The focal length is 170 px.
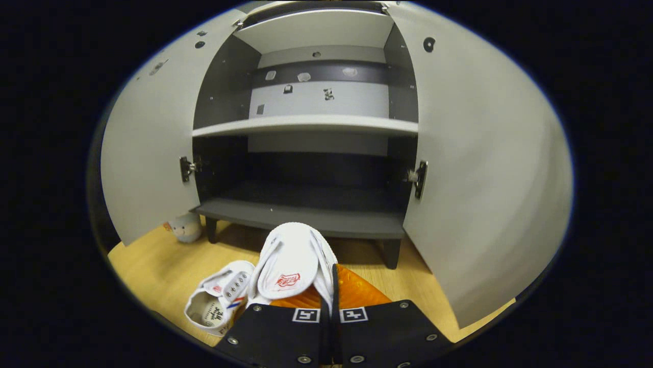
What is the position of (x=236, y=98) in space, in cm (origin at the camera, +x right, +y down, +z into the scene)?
(-29.8, -33.3, 39.7)

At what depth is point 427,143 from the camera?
0.19 m

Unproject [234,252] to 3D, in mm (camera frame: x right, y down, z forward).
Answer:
(-229, 180, 327)

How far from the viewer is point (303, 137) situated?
1.613 feet

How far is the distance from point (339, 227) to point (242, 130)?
29.4 centimetres

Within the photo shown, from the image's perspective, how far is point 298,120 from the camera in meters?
0.24

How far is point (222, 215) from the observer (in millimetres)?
276

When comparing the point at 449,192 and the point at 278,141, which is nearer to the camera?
the point at 449,192

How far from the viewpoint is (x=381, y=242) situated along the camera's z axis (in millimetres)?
407

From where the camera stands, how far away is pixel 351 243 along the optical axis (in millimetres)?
407

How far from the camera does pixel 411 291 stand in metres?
0.23

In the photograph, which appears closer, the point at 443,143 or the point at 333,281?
the point at 333,281

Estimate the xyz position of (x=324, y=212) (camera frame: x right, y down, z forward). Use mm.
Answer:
(-6, 56, 325)

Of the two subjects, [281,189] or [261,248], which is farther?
[281,189]

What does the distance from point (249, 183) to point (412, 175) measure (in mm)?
469

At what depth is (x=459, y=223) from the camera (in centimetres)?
12.2

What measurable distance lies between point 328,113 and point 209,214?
1.548ft

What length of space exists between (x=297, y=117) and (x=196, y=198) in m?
0.30

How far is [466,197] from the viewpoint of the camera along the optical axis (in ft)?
0.39

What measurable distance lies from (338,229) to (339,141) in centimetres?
32.7

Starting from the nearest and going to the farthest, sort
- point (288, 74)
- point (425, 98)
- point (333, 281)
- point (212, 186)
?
point (333, 281), point (425, 98), point (212, 186), point (288, 74)

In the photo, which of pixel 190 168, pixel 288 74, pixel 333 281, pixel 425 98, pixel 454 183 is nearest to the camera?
pixel 333 281

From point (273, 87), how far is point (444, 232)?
0.66m
